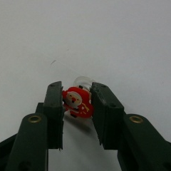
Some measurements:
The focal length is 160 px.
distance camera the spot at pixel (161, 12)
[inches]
Close to 7.0in.
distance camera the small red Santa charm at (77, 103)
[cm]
It's roughly 8.8cm from the lens.
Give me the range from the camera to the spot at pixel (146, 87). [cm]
Maybe 12.9cm.
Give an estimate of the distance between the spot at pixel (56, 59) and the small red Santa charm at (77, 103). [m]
That's roughly 0.065m.
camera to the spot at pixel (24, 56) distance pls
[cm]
Roughly 13.9cm from the viewpoint.
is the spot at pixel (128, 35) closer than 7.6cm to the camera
no
